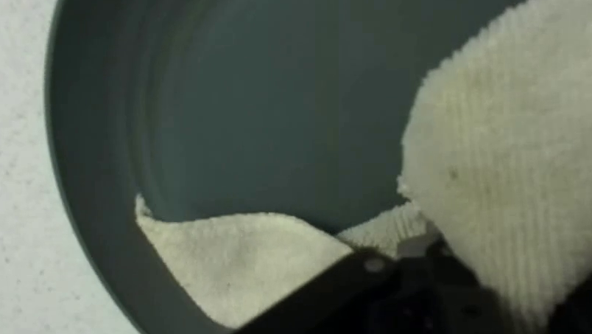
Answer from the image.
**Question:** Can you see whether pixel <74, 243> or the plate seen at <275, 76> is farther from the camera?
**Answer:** I think pixel <74, 243>.

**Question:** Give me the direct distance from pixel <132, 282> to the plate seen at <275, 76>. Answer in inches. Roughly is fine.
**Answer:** I get 4 inches.

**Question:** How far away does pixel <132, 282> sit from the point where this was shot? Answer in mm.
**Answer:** Looks like 243 millimeters.

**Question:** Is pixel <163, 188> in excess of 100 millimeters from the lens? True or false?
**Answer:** true

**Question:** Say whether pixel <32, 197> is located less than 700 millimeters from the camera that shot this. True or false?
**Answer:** true

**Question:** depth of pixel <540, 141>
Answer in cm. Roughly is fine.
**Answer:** Close to 11 centimeters.

